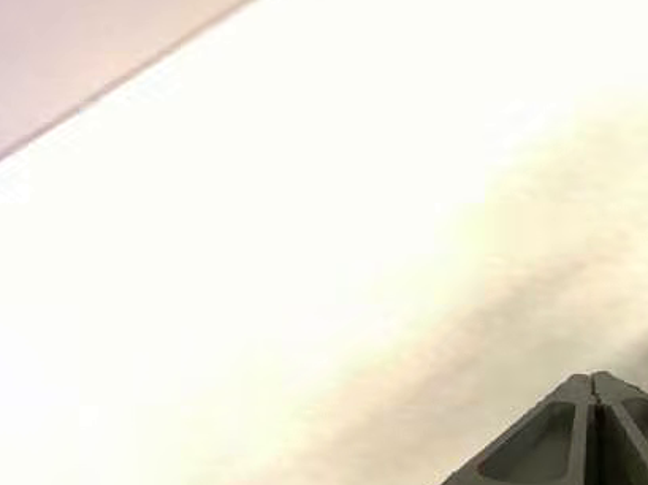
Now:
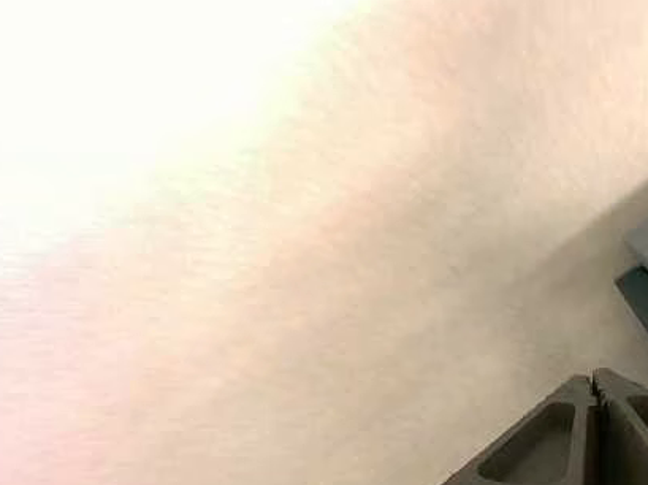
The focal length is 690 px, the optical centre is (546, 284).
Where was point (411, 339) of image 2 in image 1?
out of view
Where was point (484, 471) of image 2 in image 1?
on the gripper
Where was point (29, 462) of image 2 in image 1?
out of view
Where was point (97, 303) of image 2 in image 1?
out of view
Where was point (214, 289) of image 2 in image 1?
out of view
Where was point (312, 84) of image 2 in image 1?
out of view
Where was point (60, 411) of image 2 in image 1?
out of view
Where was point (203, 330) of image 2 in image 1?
out of view
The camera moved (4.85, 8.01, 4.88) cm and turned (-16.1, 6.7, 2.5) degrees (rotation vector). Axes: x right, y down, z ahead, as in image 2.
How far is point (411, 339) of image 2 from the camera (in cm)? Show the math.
In image 1: out of view, so can't triangulate
Depth by eye ≈ 24.6 cm
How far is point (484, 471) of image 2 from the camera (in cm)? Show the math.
In image 1: it moves with the camera, so can't triangulate
Depth by eye ≈ 9.2 cm
